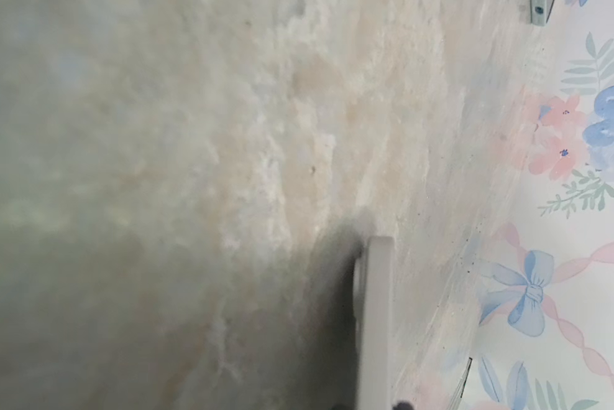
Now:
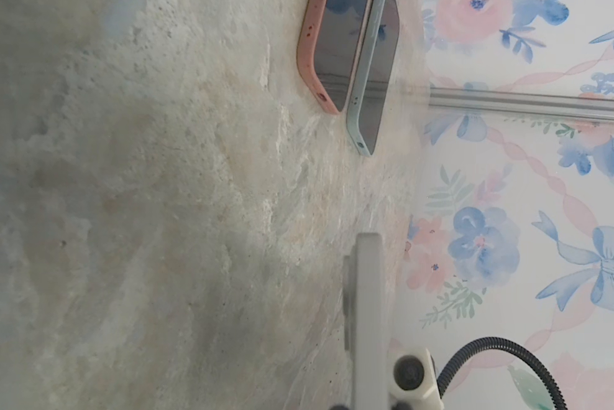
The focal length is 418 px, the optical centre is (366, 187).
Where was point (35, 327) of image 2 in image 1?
[289, 274]
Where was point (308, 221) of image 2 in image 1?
[485, 110]
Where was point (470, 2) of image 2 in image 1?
out of view
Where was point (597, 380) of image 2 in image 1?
out of view
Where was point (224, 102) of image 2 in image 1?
out of view
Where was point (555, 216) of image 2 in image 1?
out of view
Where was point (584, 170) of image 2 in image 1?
out of view
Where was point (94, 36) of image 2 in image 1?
out of view
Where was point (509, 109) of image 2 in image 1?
out of view
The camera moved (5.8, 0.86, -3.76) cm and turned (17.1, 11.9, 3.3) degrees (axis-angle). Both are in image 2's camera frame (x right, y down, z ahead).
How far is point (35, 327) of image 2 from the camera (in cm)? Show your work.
In image 1: (289, 274)
Lens distortion: small, but non-square pixels can throw off triangulation
Estimated depth: about 11.4 cm
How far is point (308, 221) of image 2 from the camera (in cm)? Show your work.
In image 1: (485, 110)
Lens distortion: small
With the camera's turn undone = (485, 110) rotated by (-17.1, -11.9, -3.3) degrees = (393, 233)
Shift in x = 393 - 308 = 85 px
Pixels from centre = 393 - 366 = 27 px
Depth = (focal length * move right - pixels from centre * move ahead) / shift = (418 * 5.8 - 27 * (-3.76)) / 85 = (2424.4 - (-101.52)) / 85 = 2525.92 / 85 = 29.7 cm
